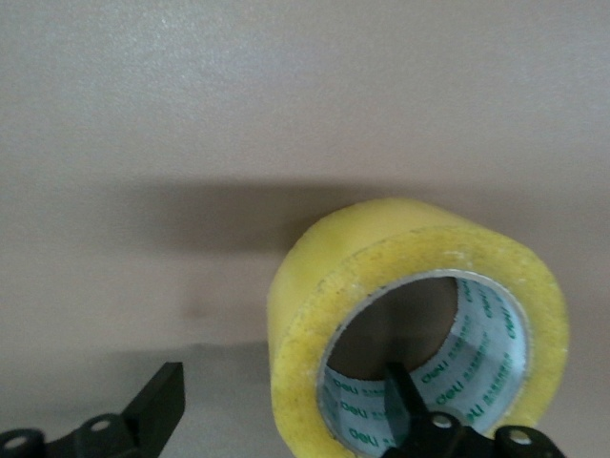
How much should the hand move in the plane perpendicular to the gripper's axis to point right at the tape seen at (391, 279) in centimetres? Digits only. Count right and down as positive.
(3.6, -5.2)

